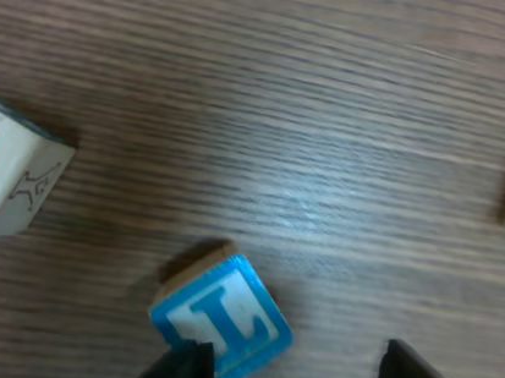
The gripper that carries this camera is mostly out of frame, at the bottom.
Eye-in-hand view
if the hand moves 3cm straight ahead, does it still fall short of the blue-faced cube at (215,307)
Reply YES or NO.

NO

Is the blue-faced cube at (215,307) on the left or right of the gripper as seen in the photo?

Pretty sure it's left.

